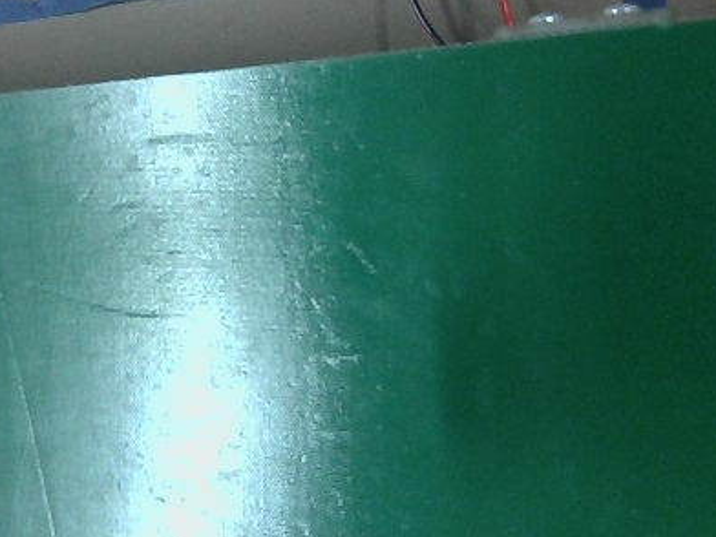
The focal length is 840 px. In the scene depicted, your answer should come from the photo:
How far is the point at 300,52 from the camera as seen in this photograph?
26.1 centimetres

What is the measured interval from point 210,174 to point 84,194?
36mm

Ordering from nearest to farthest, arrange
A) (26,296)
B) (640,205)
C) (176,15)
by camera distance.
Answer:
(640,205)
(26,296)
(176,15)

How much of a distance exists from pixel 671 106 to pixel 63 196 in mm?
142

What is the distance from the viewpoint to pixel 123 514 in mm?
213

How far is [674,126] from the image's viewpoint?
165mm

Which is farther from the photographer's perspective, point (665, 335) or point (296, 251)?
point (296, 251)

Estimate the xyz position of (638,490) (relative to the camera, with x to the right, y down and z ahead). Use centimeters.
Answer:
(5.6, 4.4, 17.4)

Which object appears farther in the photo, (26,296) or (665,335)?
(26,296)

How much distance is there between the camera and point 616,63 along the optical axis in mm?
167

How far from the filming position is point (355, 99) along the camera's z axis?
0.184 meters

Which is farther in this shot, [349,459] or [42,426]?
[42,426]

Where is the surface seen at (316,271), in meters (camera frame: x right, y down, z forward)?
(-0.009, 0.001, 0.191)

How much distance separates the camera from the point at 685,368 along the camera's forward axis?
17.0 cm

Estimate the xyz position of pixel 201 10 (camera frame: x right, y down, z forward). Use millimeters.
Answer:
(-50, -83, 270)

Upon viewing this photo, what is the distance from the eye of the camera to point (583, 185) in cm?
17.1

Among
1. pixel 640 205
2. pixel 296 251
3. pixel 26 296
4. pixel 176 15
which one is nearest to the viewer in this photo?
pixel 640 205

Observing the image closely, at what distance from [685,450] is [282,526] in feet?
0.295

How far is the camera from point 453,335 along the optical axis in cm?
18.3

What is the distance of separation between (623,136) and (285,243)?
74 millimetres

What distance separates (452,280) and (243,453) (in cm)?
6.6

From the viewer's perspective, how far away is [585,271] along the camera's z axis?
0.173 m

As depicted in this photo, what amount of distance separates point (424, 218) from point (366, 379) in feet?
0.126
